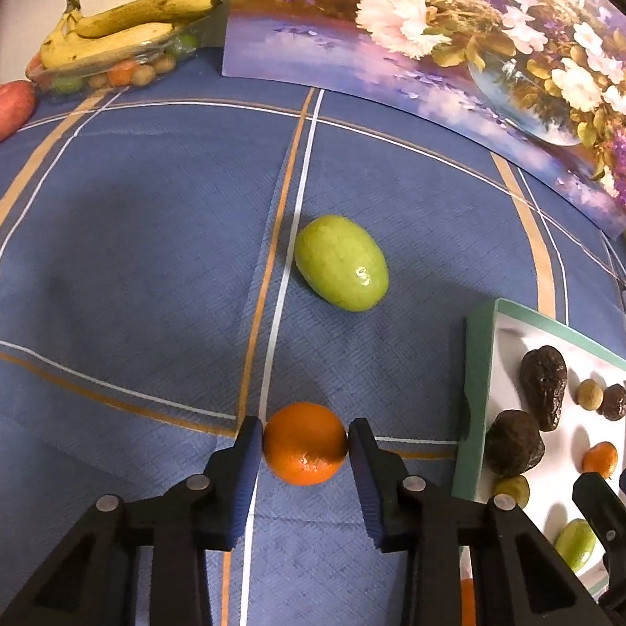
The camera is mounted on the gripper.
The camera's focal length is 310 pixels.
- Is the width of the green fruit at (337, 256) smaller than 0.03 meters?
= Nope.
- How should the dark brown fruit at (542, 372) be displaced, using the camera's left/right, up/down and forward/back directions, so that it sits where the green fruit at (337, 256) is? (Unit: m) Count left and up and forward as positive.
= (+0.130, +0.055, -0.013)
